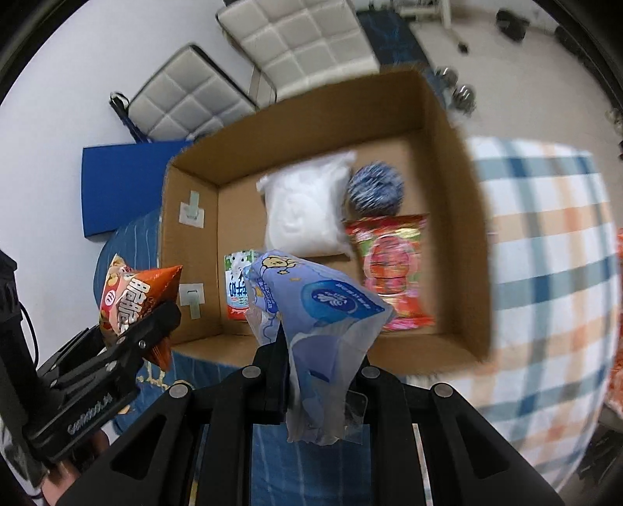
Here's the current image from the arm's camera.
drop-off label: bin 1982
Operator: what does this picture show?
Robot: black robot-style grippers holding packets near an open cardboard box with several items in it.
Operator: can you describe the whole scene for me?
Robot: an open cardboard box sits on a surface with a few packets, a white bag and a fuzzy grey-blue ball inside it. black grippers reach in from the bottom and left, one holding a pale blue and white plastic packet and the other an orange snack bag. there's a checked cloth on the right and white quilted chairs in the background.
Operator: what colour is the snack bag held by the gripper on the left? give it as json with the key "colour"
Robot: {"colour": "orange"}
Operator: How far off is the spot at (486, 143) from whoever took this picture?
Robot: Approximately 190 millimeters.
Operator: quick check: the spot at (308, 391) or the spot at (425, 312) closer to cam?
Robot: The spot at (308, 391) is the nearer one.
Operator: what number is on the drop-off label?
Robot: bin 1982
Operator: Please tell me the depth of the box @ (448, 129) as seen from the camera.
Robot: Roughly 134 millimeters.
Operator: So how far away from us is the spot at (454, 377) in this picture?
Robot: Looks like 199 millimeters.
